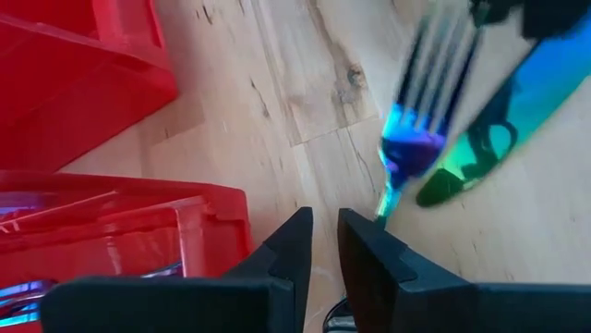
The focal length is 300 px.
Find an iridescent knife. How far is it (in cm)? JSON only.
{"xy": [552, 70], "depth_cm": 11.2}
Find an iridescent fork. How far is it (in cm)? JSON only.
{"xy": [434, 80], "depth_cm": 12.9}
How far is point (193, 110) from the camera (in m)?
0.18
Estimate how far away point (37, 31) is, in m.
0.10
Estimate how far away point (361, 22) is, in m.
0.14
